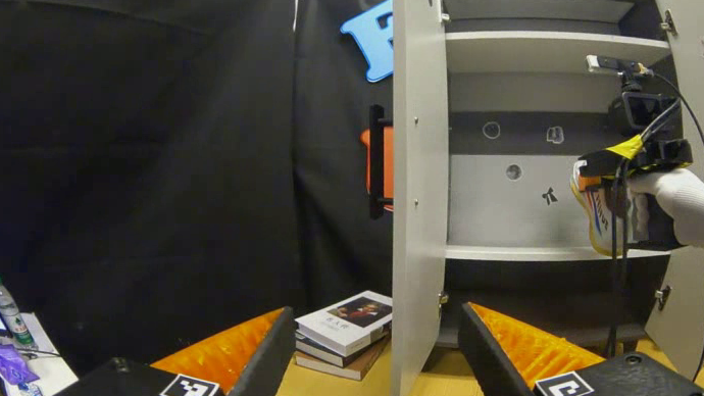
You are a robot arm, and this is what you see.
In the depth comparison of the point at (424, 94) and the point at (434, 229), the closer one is the point at (424, 94).
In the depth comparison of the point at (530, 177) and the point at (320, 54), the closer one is the point at (530, 177).
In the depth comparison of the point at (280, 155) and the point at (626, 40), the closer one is the point at (626, 40).
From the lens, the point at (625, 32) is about 487 mm away.
